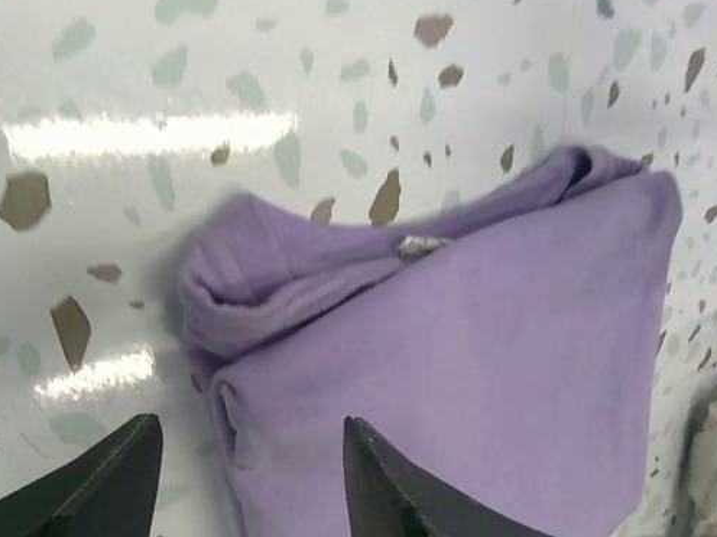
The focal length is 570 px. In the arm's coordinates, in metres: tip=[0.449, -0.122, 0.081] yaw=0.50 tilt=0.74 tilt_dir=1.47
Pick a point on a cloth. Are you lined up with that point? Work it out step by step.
Cloth: pixel (495, 351)
Where the gripper would land if lowered vertically: (170, 357)
Error right in the image ≈ 0.146 m
Error up in the image ≈ -0.012 m
Image right, in the arm's axes = (cos(yaw), sin(yaw)) = (cos(0.50), sin(0.50)) = (0.878, 0.479)
Image up, in the arm's axes = (-sin(yaw), cos(yaw)) = (-0.479, 0.878)
Move = error right × image right + error up × image up = 0.146 × (0.878, 0.479) + (-0.012) × (-0.479, 0.878) = (0.134, 0.059) m
Target = tip + move = (0.449, -0.122) + (0.134, 0.059) = (0.583, -0.063) m
Distance to move = √(0.134² + 0.059²) = 0.146 m
Lined up (within 0.02 m)? 0.146 ≥ 0.02, so no
